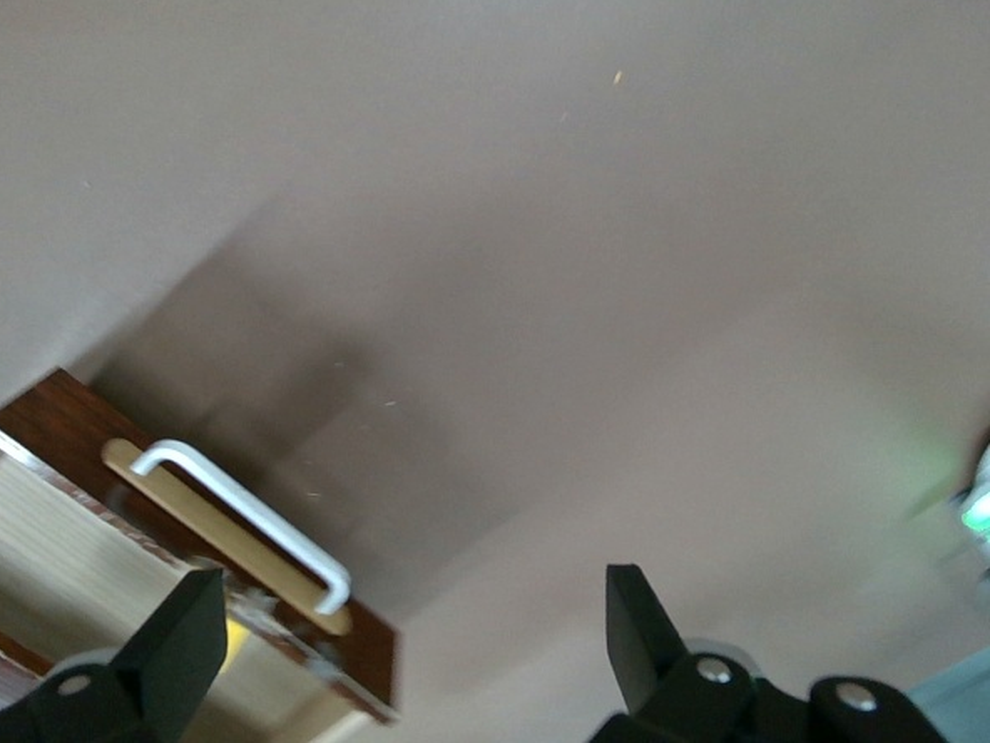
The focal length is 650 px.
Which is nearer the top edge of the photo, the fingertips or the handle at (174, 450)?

the handle at (174, 450)

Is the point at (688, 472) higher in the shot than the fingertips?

yes

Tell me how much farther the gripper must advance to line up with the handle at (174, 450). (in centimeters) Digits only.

23.9

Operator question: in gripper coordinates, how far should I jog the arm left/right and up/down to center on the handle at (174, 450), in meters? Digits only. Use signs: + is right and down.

(-0.165, 0.035)

